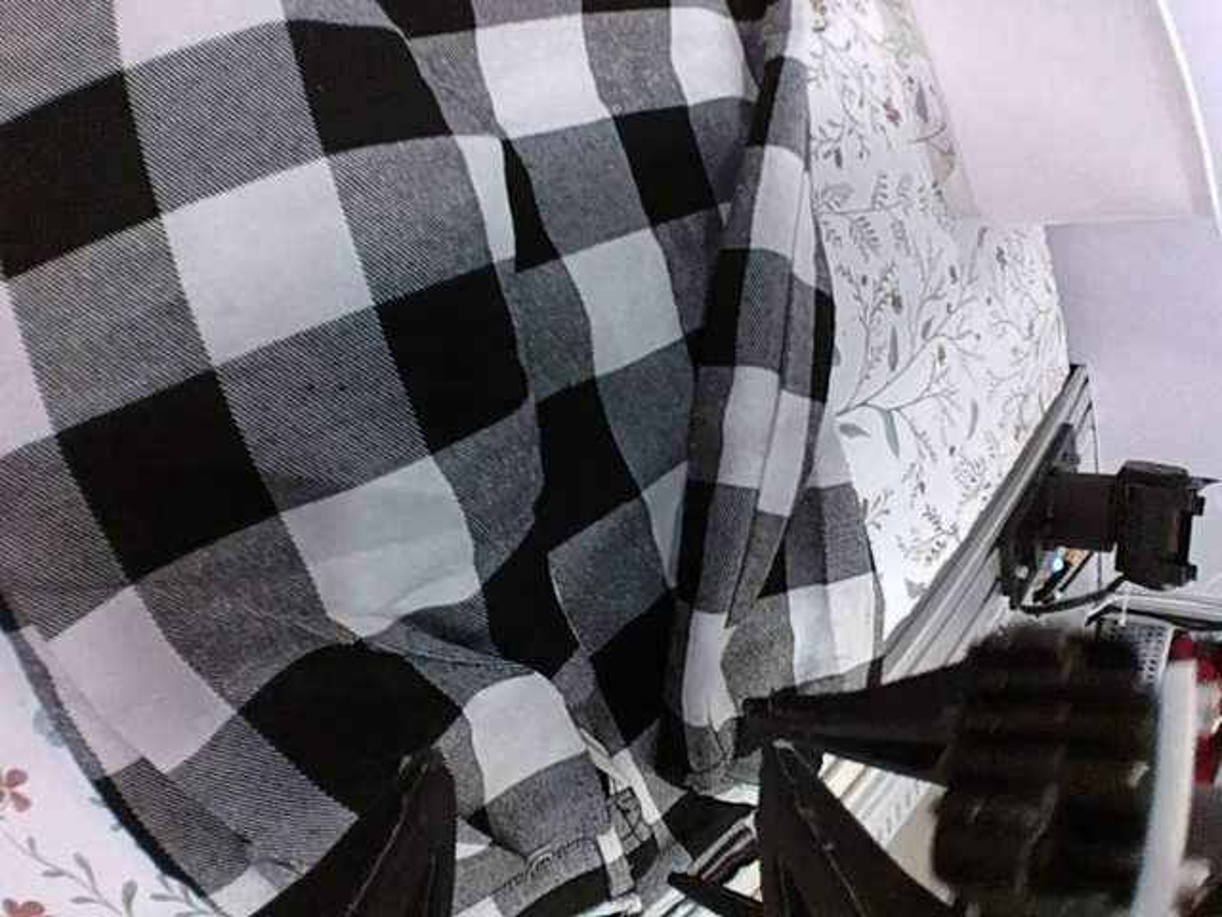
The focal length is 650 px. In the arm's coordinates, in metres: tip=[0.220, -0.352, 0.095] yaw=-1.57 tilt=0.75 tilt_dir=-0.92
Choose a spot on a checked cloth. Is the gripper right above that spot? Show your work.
Checked cloth: at (417, 434)
Going straight down, the gripper lands at: (442, 662)
Offset right in the image: about -0.005 m
Offset up in the image: about 0.054 m
Image right, in the arm's axes = (cos(yaw), sin(yaw)) = (cos(-1.57), sin(-1.57)) = (0.001, -1.000)
Image up, in the arm's axes = (-sin(yaw), cos(yaw)) = (1.000, 0.001)
Move = offset right * image right + offset up * image up = -0.005 * (0.001, -1.000) + 0.054 * (1.000, 0.001) = (0.054, 0.005) m
New position = tip + move = (0.220, -0.352) + (0.054, 0.005) = (0.274, -0.347) m
Distance to move = sqrt(0.054^2 + 0.005^2) = 0.054 m
Lined up (within 0.02 m)? 0.054 >= 0.02, so no
